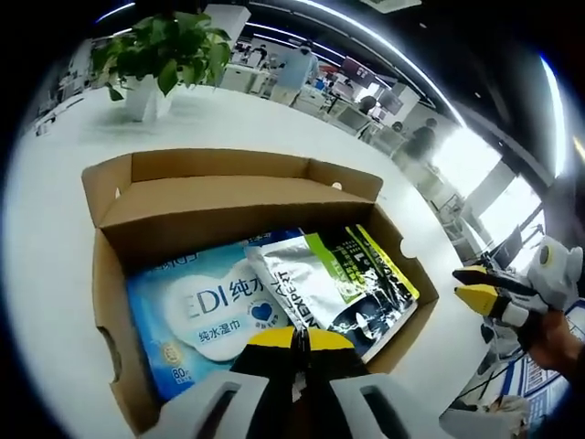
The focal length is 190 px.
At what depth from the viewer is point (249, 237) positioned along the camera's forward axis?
167 mm

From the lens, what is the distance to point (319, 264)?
0.160 m

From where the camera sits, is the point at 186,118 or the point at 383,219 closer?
the point at 383,219

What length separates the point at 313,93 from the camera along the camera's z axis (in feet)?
7.212

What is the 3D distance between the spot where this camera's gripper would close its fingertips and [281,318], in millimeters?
24

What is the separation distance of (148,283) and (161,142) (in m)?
0.312

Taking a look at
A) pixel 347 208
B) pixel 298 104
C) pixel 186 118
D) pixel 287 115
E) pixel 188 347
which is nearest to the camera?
pixel 188 347

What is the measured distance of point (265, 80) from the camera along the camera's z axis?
203.9 cm

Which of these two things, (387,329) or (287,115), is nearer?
(387,329)

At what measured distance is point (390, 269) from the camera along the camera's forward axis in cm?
18.8

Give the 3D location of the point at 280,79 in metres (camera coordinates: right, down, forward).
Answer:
(-0.273, -2.041, 1.837)

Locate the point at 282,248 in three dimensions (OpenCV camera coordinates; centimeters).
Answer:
(-1.5, 0.8, 16.0)

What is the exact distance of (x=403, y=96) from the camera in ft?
11.906

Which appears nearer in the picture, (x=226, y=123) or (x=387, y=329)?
(x=387, y=329)

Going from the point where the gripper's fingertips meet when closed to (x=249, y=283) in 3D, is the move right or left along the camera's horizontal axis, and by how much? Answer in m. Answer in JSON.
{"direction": "left", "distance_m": 0.039}

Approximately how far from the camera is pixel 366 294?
0.515 ft

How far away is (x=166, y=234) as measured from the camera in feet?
0.370

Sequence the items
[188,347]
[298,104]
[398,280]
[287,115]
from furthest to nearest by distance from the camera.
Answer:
[298,104] > [287,115] > [398,280] > [188,347]

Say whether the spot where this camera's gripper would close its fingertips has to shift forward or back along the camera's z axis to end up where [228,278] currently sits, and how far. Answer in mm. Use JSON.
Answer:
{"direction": "forward", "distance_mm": 20}

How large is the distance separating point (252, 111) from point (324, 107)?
2446mm

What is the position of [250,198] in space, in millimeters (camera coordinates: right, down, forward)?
(-42, -34, 155)

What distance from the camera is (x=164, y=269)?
12.4 cm

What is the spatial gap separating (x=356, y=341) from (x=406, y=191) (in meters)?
0.773

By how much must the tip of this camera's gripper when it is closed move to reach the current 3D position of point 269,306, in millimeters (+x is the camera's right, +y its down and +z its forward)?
(-23, 3, 19)

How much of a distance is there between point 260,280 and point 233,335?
0.165ft

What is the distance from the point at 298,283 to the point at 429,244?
20.83 inches
